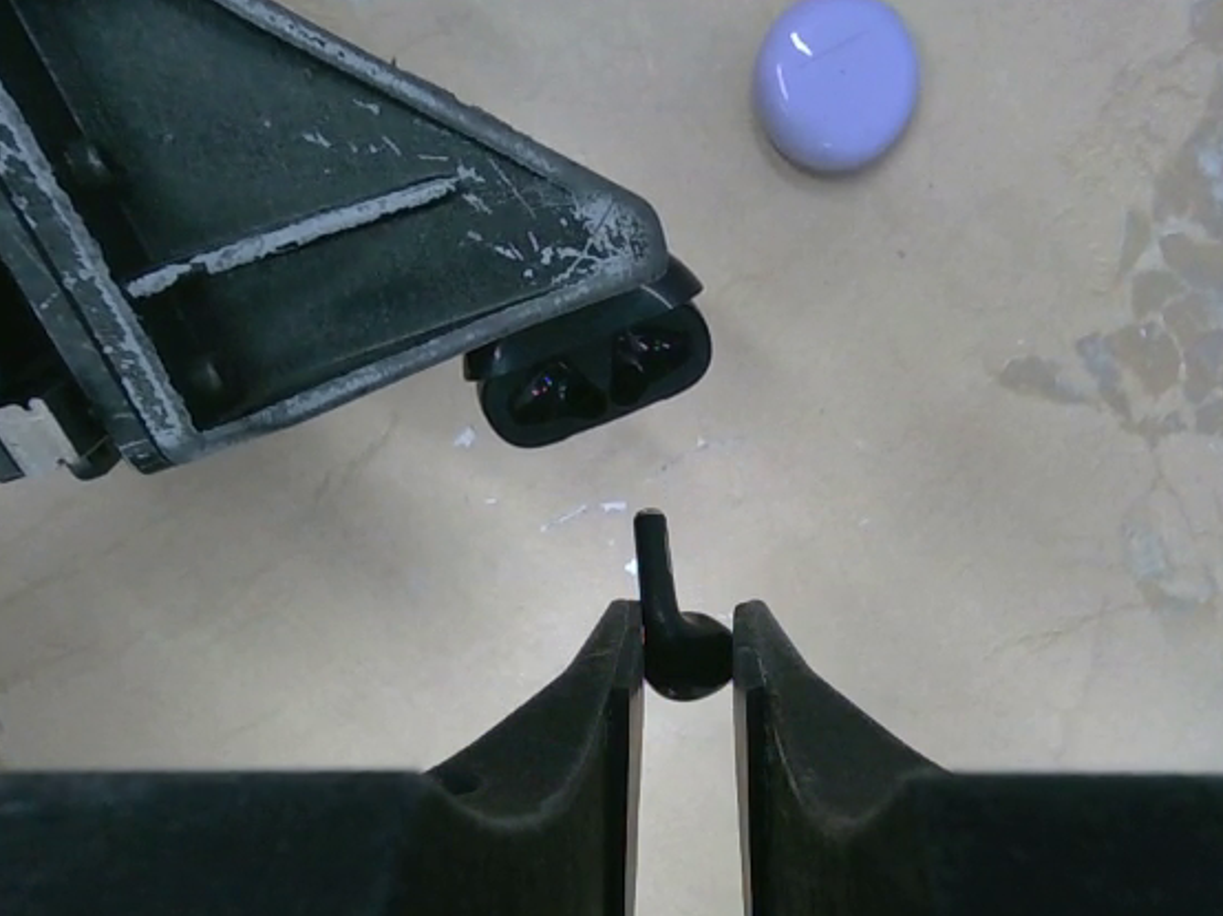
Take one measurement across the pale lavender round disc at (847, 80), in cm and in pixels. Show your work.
Physical span ~ 4.9 cm
Edges: (753, 80), (919, 80)
Span in the image = 919 - 753 = 166 px
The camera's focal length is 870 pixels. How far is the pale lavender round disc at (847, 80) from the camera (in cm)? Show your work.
Depth = focal length * physical span / span in the image = 870 * 4.9 / 166 = 25.7 cm
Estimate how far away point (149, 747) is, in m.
0.31
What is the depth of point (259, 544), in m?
0.29
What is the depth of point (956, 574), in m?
0.31
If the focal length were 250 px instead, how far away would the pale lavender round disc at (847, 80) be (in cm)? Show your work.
Depth = focal length * physical span / span in the image = 250 * 4.9 / 166 = 7.4 cm
